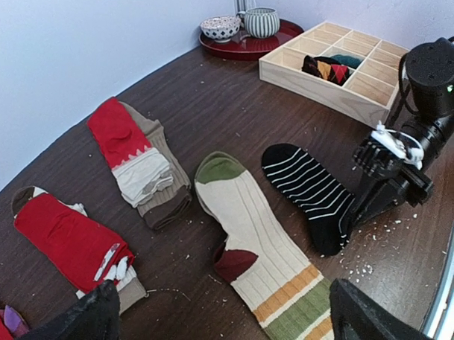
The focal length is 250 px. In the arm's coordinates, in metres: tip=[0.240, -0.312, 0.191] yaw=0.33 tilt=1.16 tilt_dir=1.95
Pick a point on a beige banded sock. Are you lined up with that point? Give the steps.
Beige banded sock: at (169, 201)
Where the gripper would land if it went straight down: (245, 329)
Offset right in the image ≈ -0.095 m
Offset up in the image ≈ 0.159 m
Image right, in the arm's axes = (cos(yaw), sin(yaw)) = (cos(0.33), sin(0.33)) = (0.946, 0.324)
Image up, in the arm's axes = (-sin(yaw), cos(yaw)) = (-0.324, 0.946)
Move = offset right * image right + offset up * image up = -0.095 * (0.946, 0.324) + 0.159 * (-0.324, 0.946) = (-0.141, 0.120) m
Target = tip + move = (0.240, -0.312) + (-0.141, 0.120) = (0.099, -0.192) m
Distance to move = sqrt((-0.141)^2 + 0.120^2) = 0.185 m
Lined up (within 0.02 m)? 0.185 >= 0.02, so no
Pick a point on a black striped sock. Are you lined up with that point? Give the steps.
Black striped sock: at (292, 170)
Where the gripper would land if it went straight down: (245, 329)
Offset right in the image ≈ 0.073 m
Offset up in the image ≈ 0.201 m
Image right, in the arm's axes = (cos(yaw), sin(yaw)) = (cos(0.33), sin(0.33)) = (0.946, 0.324)
Image up, in the arm's axes = (-sin(yaw), cos(yaw)) = (-0.324, 0.946)
Move = offset right * image right + offset up * image up = 0.073 * (0.946, 0.324) + 0.201 * (-0.324, 0.946) = (0.004, 0.214) m
Target = tip + move = (0.240, -0.312) + (0.004, 0.214) = (0.244, -0.098) m
Distance to move = sqrt(0.004^2 + 0.214^2) = 0.214 m
Lined up (within 0.02 m)? 0.214 >= 0.02, so no
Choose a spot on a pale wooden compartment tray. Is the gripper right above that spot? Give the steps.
Pale wooden compartment tray: at (365, 98)
Where the gripper would land if it went straight down: (245, 329)
Offset right in the image ≈ 0.220 m
Offset up in the image ≈ 0.307 m
Image right, in the arm's axes = (cos(yaw), sin(yaw)) = (cos(0.33), sin(0.33)) = (0.946, 0.324)
Image up, in the arm's axes = (-sin(yaw), cos(yaw)) = (-0.324, 0.946)
Move = offset right * image right + offset up * image up = 0.220 * (0.946, 0.324) + 0.307 * (-0.324, 0.946) = (0.109, 0.362) m
Target = tip + move = (0.240, -0.312) + (0.109, 0.362) = (0.349, 0.050) m
Distance to move = sqrt(0.109^2 + 0.362^2) = 0.378 m
Lined up (within 0.02 m)? 0.378 >= 0.02, so no
